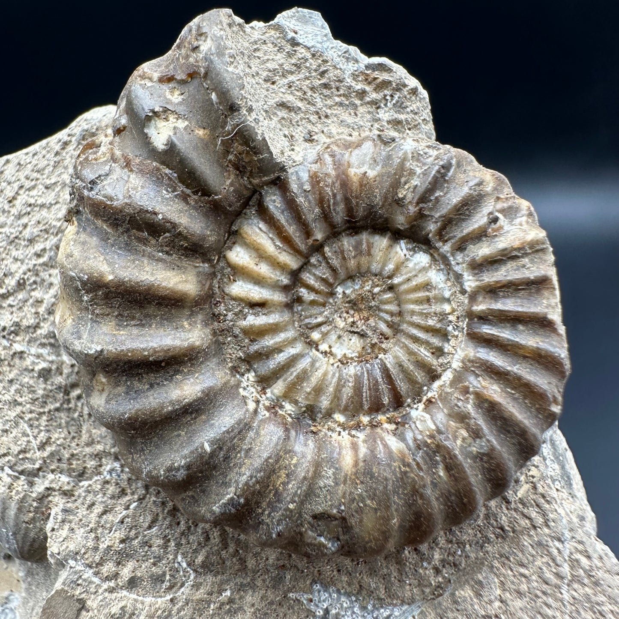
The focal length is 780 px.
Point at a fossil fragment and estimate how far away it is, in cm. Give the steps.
Position in the image: (305, 321)
Opposite edges: (75, 187), (535, 451)
Apparent size = √((535 - 75)² + (451 - 187)²) = 530 px
Physical size ≈ 5.0 cm
Distance from the camera = focal length · physical size / apparent size = 780 · 5.0 / 530 = 7.4 cm
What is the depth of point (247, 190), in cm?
7.3
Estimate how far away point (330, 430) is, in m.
0.074
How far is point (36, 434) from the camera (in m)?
0.088
